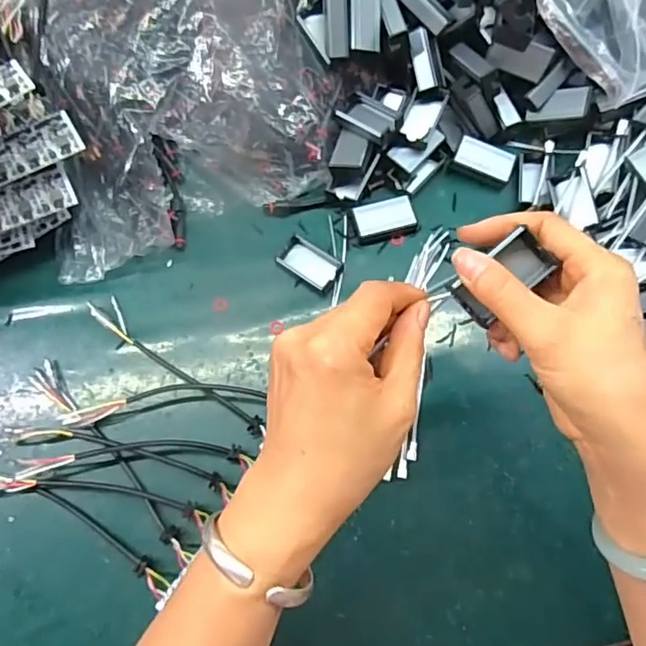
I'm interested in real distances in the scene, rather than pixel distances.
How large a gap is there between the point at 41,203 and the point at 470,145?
36.1 centimetres

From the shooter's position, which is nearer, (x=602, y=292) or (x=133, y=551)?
(x=602, y=292)

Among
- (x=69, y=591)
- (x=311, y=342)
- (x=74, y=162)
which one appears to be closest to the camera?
(x=311, y=342)

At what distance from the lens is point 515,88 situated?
1.577ft

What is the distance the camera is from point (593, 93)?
1.513 ft

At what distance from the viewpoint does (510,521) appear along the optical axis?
16.65 inches

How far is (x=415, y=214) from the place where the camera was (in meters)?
0.482

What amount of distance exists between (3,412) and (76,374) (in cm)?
6.1

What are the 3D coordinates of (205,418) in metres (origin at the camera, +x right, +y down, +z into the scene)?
(-0.092, 0.072, 0.439)

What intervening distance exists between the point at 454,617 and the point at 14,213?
17.20 inches

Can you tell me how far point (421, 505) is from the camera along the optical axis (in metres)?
0.423

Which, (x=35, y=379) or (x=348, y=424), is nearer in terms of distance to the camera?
(x=348, y=424)

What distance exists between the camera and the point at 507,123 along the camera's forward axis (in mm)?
483

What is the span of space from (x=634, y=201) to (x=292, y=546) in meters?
0.375

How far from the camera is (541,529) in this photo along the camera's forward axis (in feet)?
1.378

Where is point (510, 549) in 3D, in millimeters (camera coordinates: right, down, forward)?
(133, 158, 417)

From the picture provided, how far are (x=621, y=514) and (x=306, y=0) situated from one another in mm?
431

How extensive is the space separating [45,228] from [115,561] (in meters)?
0.277

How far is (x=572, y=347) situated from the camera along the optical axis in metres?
0.265

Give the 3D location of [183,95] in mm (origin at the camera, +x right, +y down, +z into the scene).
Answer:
(-114, -187, 440)

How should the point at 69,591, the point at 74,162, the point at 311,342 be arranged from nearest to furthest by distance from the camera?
1. the point at 311,342
2. the point at 69,591
3. the point at 74,162

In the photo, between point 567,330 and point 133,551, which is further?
point 133,551

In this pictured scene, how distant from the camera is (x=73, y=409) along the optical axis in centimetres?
44.4
